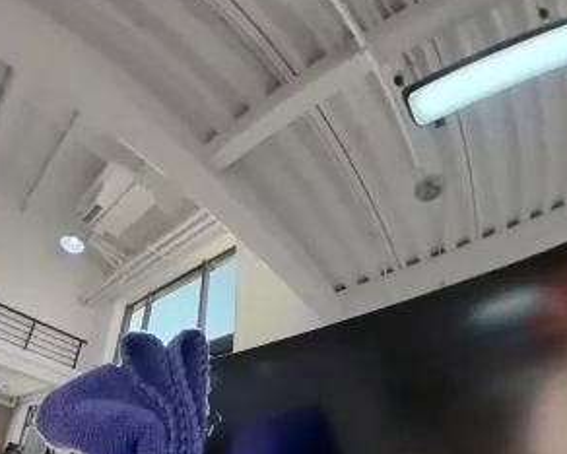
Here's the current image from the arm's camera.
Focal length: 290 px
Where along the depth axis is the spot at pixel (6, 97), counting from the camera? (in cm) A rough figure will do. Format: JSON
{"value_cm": 374}
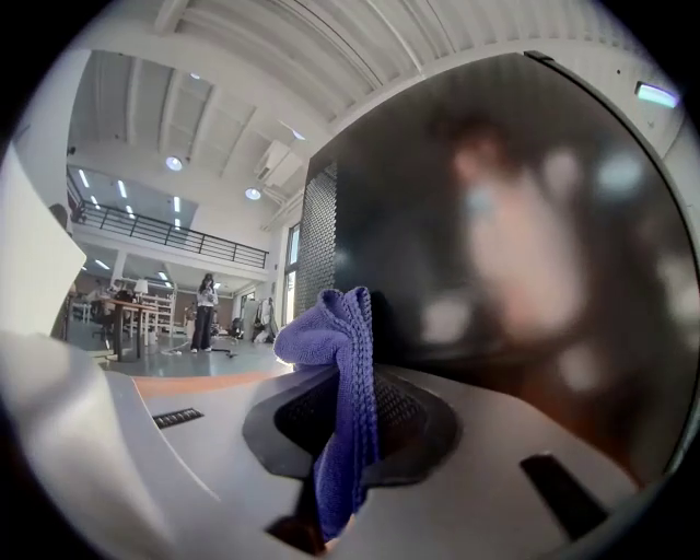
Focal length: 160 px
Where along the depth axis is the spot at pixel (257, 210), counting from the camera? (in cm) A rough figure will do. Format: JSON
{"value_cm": 601}
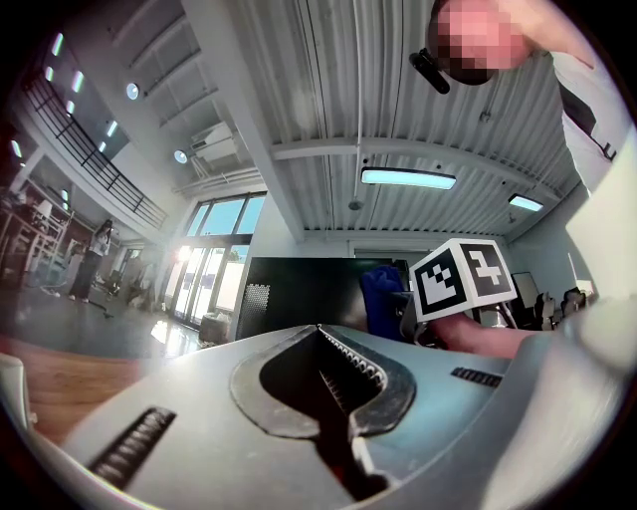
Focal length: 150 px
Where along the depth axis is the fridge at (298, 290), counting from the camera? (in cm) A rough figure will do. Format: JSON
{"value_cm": 32}
